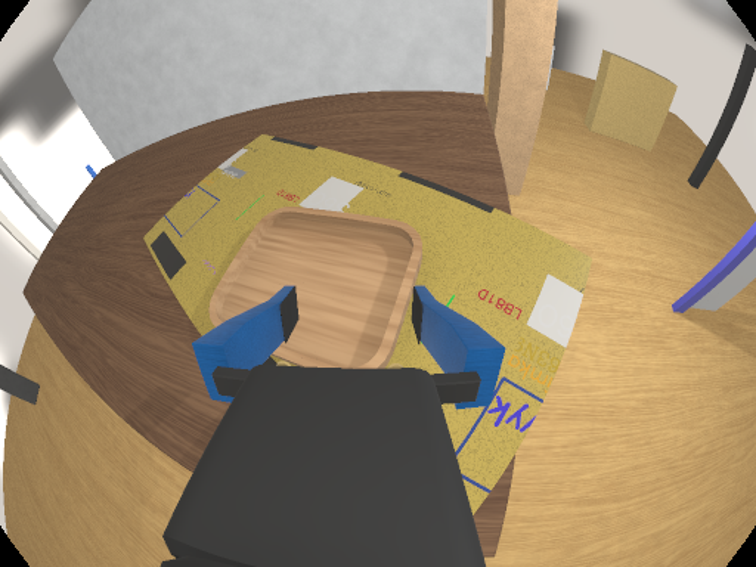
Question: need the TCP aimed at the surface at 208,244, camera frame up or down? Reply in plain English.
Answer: Up, in its own frame.

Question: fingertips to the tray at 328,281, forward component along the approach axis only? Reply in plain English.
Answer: 2.9 in along the approach axis.

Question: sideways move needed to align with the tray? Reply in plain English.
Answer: Close to 1.0 in left.

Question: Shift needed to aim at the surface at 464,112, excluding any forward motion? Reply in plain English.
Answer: 6.1 in right and 7.7 in up.

